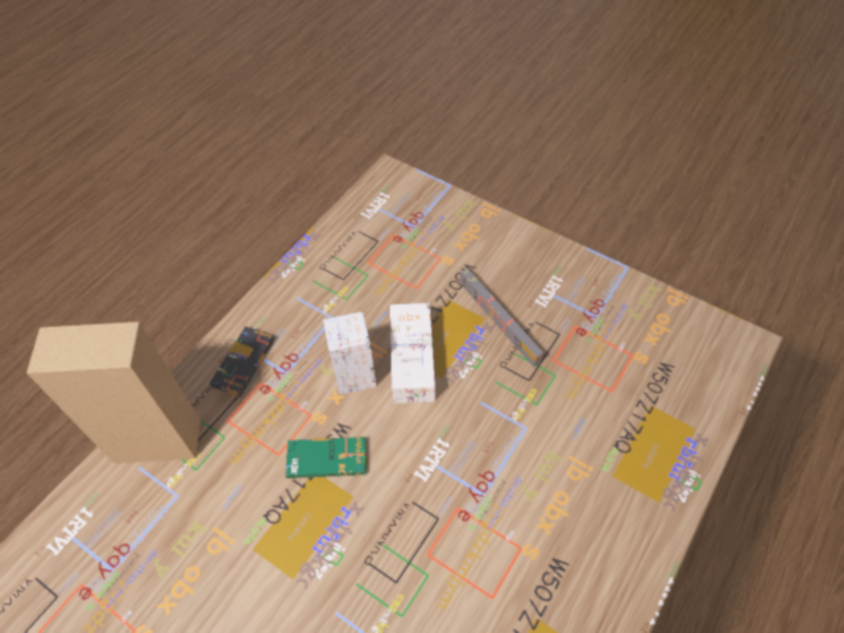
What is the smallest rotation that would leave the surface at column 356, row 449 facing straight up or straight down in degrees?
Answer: Around 0°
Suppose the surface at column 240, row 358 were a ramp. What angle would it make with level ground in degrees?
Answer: Around 0°
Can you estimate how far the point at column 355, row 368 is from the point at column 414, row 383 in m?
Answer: Around 0.067 m
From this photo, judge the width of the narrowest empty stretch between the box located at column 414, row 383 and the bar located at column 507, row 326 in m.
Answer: Around 0.063 m
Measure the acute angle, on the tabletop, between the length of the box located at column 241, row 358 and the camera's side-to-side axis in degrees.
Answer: Around 69°
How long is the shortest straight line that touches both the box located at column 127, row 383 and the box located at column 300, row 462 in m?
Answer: Around 0.100 m
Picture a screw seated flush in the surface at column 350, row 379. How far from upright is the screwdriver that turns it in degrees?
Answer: Around 90°
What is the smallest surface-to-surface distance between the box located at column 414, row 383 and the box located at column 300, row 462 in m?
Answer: Around 0.054 m
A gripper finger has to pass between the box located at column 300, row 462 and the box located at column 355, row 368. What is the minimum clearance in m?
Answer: Around 0.058 m
